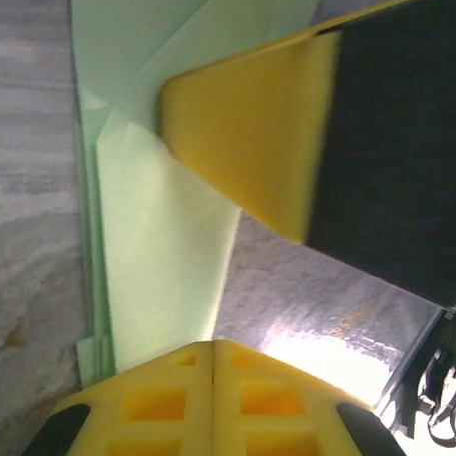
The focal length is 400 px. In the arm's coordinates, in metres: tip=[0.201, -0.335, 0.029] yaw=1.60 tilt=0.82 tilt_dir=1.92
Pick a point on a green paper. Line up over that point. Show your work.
Green paper: at (167, 225)
Spot straight below the gripper: (166, 339)
Gap right in the picture ≈ 0.001 m
Gap up in the picture ≈ 0.031 m
Picture right, in the arm's axes = (cos(yaw), sin(yaw)) = (cos(1.60), sin(1.60)) = (-0.029, 1.000)
Picture up, in the arm's axes = (-sin(yaw), cos(yaw)) = (-1.000, -0.029)
Move = gap right · picture right + gap up · picture up = 0.001 · (-0.029, 1.000) + 0.031 · (-1.000, -0.029) = (-0.031, 0.000) m
Target = tip + move = (0.201, -0.335) + (-0.031, 0.000) = (0.170, -0.335) m
Length of the move = √((-0.031)² + 0.000²) = 0.031 m
Lined up to begin with (within 0.02 m)? 0.031 ≥ 0.02, so no
